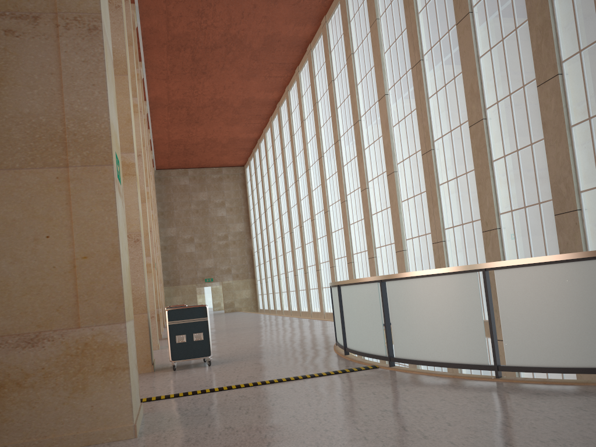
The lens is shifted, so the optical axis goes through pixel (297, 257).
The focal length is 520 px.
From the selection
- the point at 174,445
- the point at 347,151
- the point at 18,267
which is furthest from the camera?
the point at 347,151

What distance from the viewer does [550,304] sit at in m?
7.24

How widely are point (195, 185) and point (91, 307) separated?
183 feet

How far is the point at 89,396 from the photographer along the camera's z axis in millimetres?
6443

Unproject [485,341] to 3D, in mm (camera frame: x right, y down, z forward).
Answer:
(2884, 1305, 7939)

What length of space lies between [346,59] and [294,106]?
464 inches

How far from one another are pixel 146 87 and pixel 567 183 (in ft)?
103

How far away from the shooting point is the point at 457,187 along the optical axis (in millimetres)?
18253

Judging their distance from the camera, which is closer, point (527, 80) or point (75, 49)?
point (75, 49)

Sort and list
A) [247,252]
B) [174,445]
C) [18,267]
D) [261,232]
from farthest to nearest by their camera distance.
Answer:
1. [247,252]
2. [261,232]
3. [18,267]
4. [174,445]

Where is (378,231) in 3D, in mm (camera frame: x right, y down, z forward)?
(3943, -1239, 25194)

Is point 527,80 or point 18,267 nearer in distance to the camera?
point 18,267

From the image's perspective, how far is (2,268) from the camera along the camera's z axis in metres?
6.36

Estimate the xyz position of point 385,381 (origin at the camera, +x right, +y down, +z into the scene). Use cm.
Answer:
(145, 206, 854)

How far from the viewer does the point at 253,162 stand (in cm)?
5693

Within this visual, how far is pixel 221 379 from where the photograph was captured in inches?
414

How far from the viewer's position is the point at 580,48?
12509 millimetres

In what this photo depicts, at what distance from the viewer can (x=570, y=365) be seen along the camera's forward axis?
708 cm

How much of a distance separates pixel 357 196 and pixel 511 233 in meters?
12.7

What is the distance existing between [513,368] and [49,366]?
638 cm

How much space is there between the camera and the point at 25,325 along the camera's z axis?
20.9 ft

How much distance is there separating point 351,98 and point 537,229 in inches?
589

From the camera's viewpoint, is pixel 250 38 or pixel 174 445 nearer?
pixel 174 445
